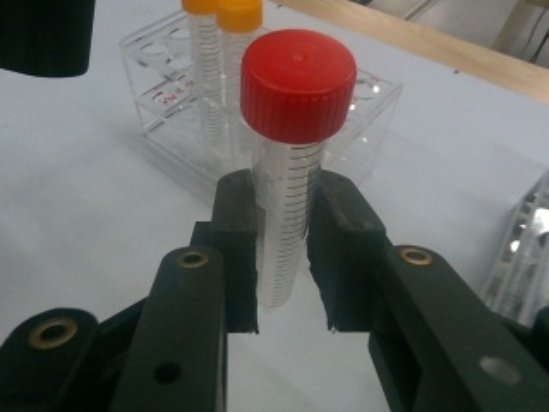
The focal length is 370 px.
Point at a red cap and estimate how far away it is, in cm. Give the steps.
Position in the image: (299, 66)
Edge pixels: (299, 30), (299, 143)
Size in pixels = 143 - 30 = 113 px
Real size ≈ 1.9 cm
Depth = focal length * real size / size in pixels = 370 * 1.9 / 113 = 6.2 cm
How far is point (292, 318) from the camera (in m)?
0.201
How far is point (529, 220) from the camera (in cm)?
19.4
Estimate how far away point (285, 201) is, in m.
0.084
